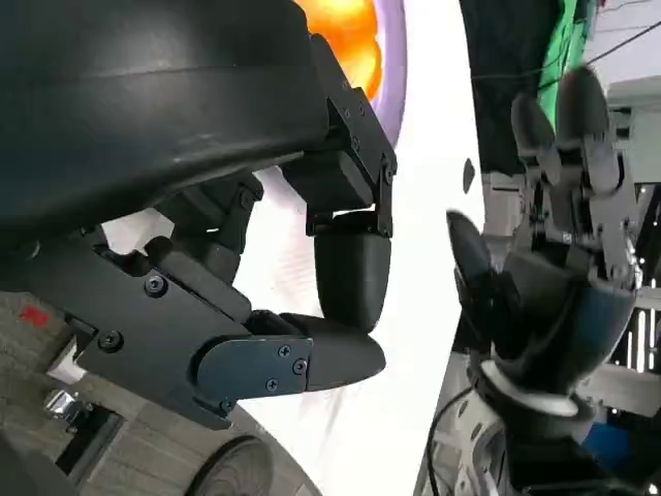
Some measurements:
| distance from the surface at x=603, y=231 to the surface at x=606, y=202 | 1.4cm |
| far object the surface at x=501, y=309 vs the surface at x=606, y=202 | the surface at x=501, y=309 |
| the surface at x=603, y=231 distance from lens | 18.6cm |
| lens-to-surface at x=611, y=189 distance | 18.4cm |
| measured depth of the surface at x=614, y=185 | 18.4cm |
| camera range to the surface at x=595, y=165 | 18.5cm |
